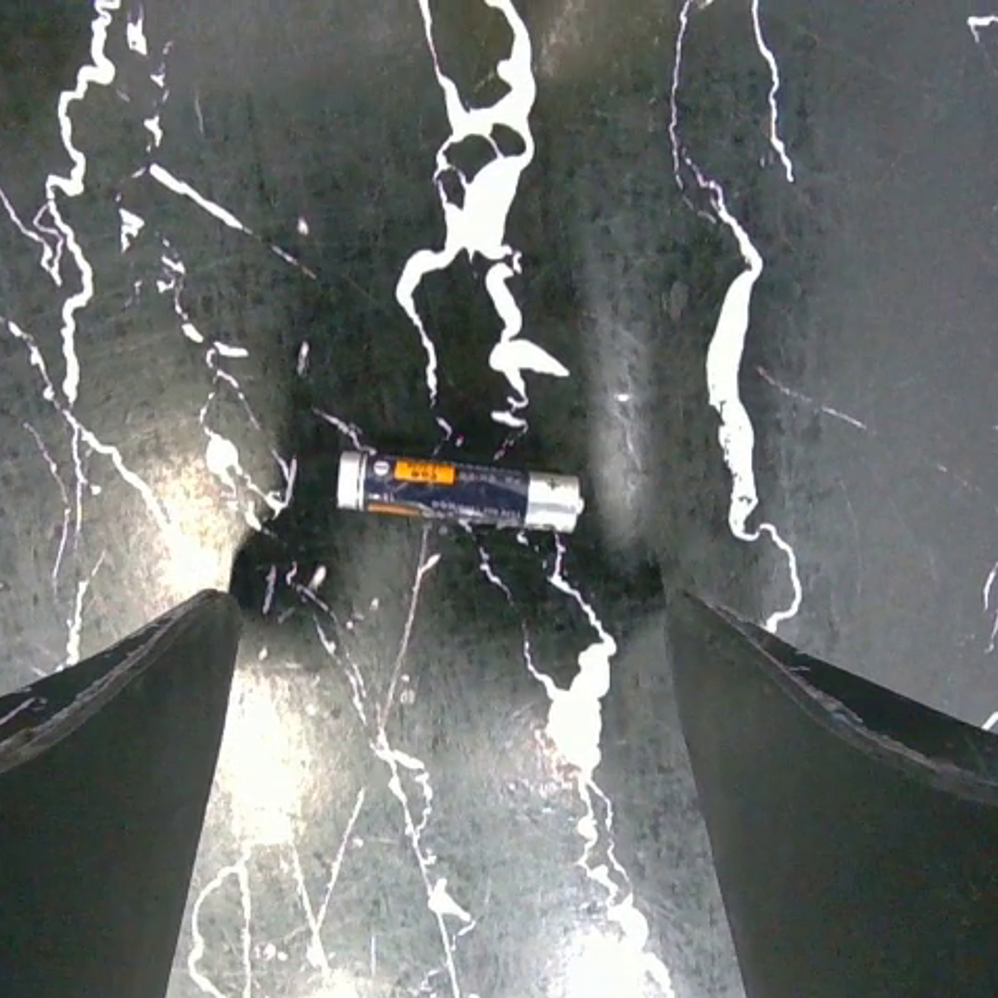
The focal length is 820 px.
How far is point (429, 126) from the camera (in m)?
0.135
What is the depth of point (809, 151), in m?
0.136
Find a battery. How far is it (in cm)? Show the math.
Location: (393, 485)
Edge pixels: (339, 478), (582, 505)
Span in the image = sqrt((582 - 339)^2 + (505 - 478)^2) = 244 px
True span ≈ 4.3 cm
Distance from the camera = focal length * true span / span in the image = 820 * 4.3 / 244 = 14.5 cm
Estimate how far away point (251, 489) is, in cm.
15.0
